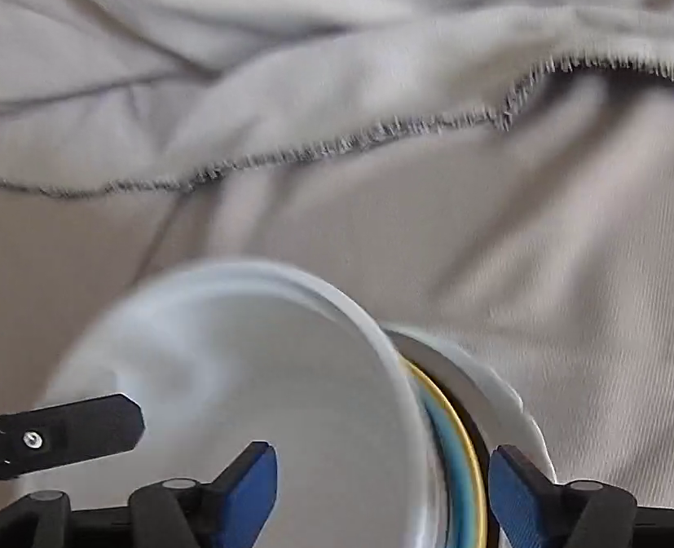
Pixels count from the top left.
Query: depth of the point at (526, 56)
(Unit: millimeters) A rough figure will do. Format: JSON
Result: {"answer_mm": 393}
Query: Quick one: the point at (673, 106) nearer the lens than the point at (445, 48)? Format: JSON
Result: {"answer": true}
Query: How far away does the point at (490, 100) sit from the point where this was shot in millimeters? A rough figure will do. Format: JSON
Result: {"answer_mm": 382}
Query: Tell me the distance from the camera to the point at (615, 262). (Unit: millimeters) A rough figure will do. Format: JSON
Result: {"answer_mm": 287}
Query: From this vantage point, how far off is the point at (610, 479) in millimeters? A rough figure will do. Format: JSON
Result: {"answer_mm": 229}
